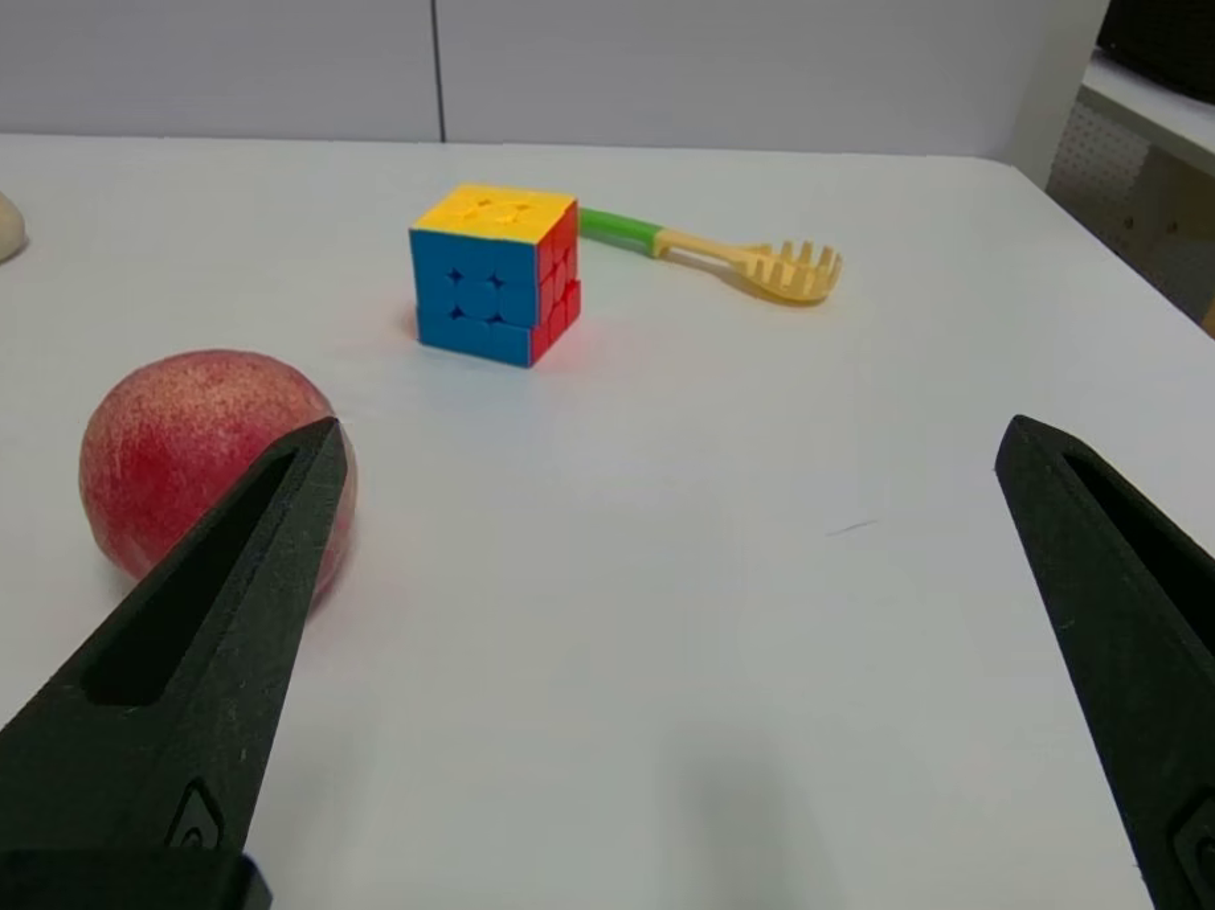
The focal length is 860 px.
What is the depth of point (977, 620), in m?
0.255
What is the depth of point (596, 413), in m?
0.341
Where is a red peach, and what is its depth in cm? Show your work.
Pixel: (197, 455)
Edges: (88, 516), (271, 358)
Apparent size = √((271 - 88)² + (516 - 358)²) = 242 px
Physical size ≈ 6.2 cm
Depth = focal length × physical size / apparent size = 860 × 6.2 / 242 = 22.0 cm
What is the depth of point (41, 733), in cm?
6.9
